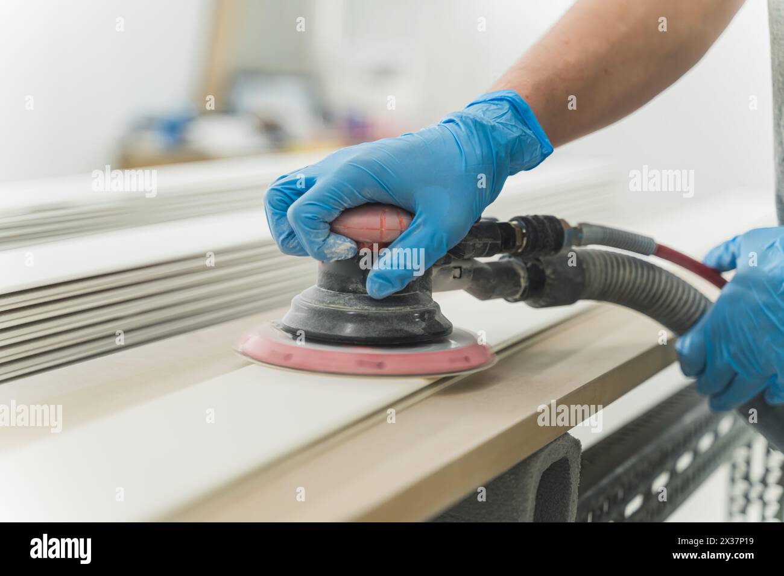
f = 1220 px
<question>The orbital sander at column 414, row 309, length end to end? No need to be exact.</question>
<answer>0.28 metres</answer>
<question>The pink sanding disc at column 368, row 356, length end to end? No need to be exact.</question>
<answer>0.15 metres</answer>
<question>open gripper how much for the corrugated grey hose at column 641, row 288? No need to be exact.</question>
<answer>0.03 metres</answer>
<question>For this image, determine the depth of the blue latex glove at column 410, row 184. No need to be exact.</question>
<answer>0.69 metres</answer>
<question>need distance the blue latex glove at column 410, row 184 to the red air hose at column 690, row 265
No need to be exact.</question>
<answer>0.25 metres</answer>
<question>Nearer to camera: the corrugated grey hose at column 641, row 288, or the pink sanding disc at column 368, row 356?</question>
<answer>the pink sanding disc</answer>
